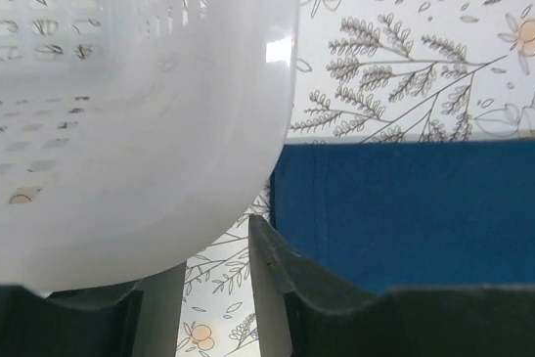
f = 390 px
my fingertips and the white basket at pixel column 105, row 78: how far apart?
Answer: 7.4cm.
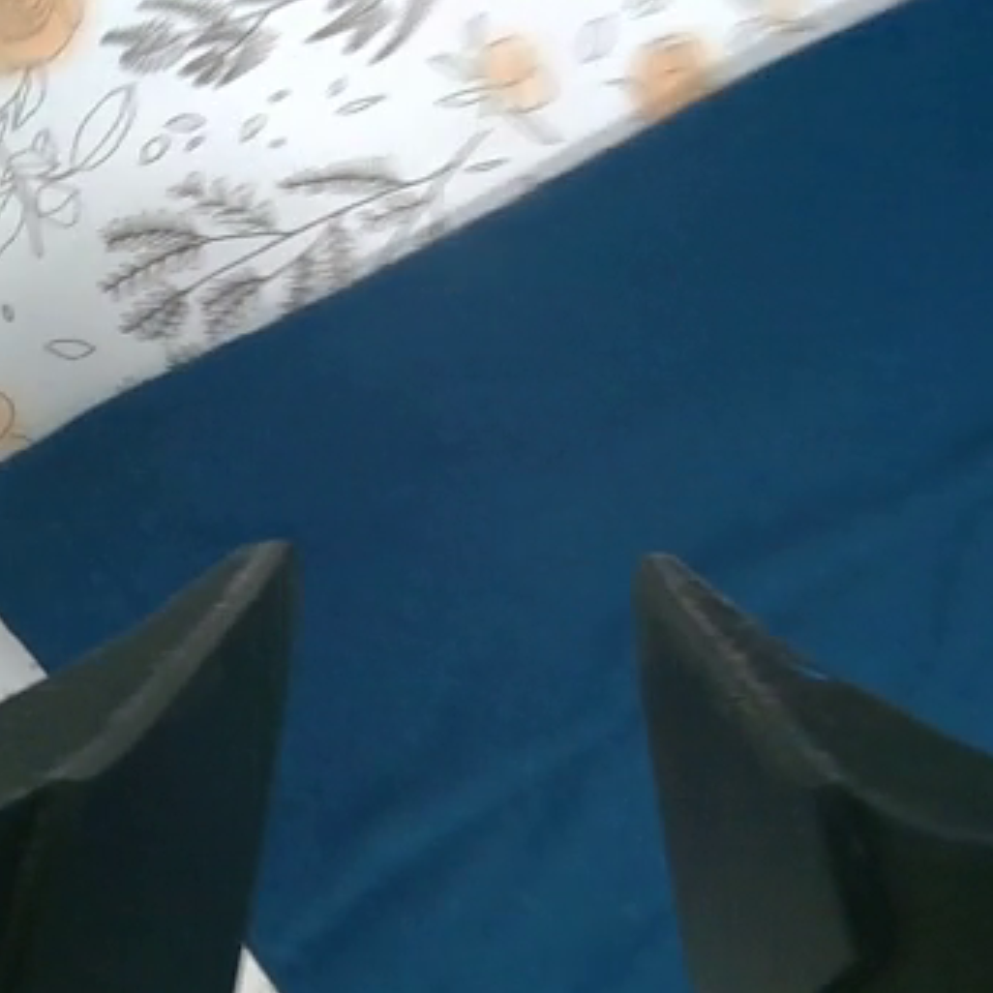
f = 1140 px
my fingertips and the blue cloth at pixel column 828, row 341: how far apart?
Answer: 15.7cm.
